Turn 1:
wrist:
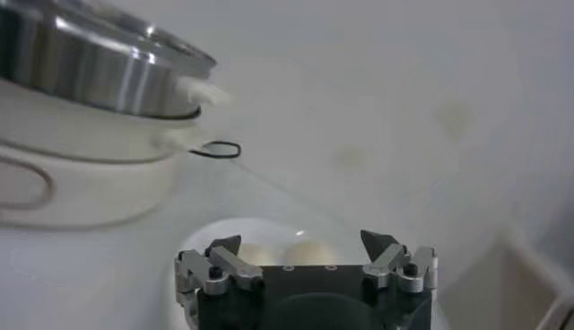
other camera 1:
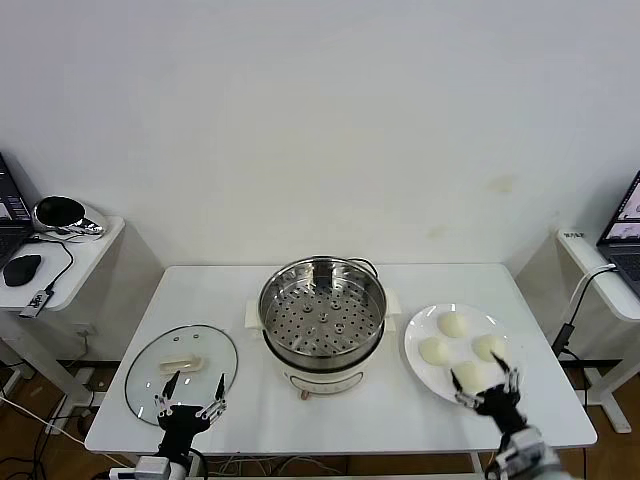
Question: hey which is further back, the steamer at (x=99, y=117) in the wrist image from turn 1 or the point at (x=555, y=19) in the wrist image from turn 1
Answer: the point at (x=555, y=19) in the wrist image from turn 1

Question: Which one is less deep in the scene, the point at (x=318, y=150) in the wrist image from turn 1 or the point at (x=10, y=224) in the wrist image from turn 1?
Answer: the point at (x=10, y=224) in the wrist image from turn 1

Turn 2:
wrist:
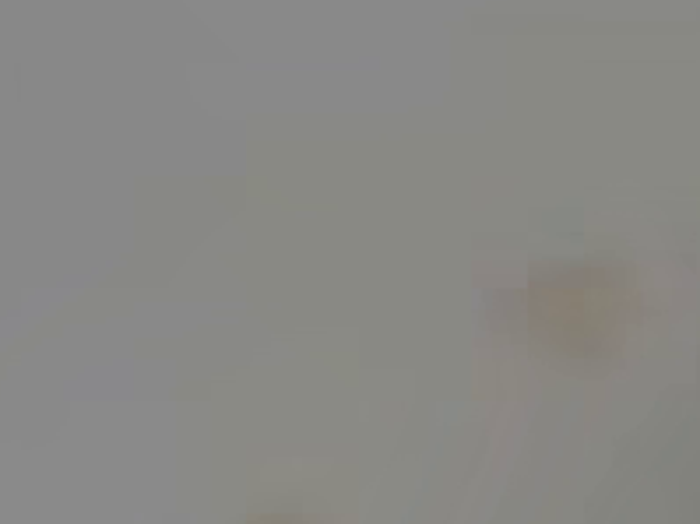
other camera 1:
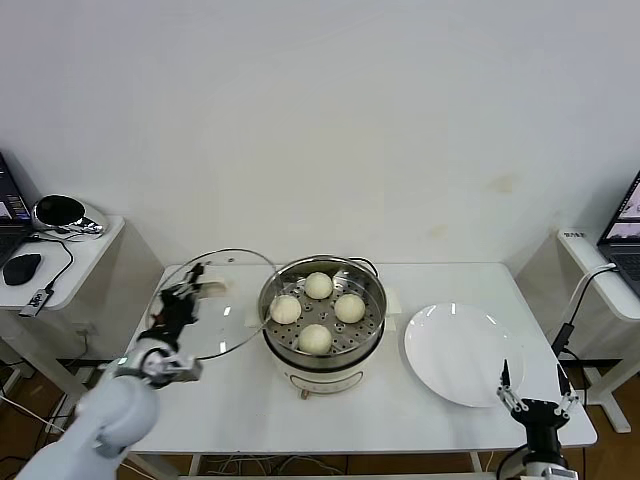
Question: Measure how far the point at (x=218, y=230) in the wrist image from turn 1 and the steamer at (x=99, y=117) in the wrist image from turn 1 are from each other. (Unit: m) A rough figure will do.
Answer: 0.21 m

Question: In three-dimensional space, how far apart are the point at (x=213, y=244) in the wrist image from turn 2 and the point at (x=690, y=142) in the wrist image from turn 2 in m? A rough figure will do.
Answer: 0.31 m

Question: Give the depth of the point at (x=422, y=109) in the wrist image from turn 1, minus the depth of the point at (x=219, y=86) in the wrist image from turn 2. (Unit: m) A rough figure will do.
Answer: -0.14 m

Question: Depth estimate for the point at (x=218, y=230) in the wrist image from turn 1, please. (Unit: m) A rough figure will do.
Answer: 0.42 m

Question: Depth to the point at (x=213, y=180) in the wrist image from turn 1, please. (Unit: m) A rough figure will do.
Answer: 0.58 m

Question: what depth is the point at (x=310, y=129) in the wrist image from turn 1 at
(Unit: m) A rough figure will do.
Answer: 0.66 m

